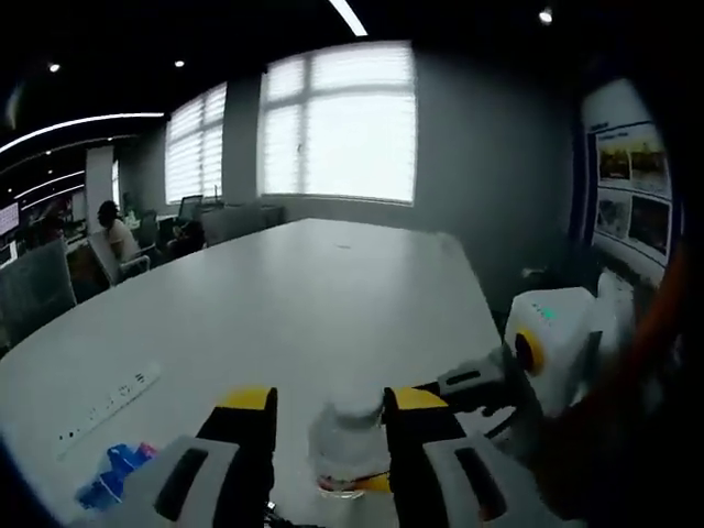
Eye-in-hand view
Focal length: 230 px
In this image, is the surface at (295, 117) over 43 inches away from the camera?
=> yes
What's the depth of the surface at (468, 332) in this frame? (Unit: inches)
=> Around 18.5 inches.
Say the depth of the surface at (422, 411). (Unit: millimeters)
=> The surface at (422, 411) sits about 77 millimeters away.
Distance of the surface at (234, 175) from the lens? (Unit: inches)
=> That's 110.5 inches.
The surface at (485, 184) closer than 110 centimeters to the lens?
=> no
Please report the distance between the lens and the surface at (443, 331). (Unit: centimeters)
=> Looks like 47.8 centimeters.
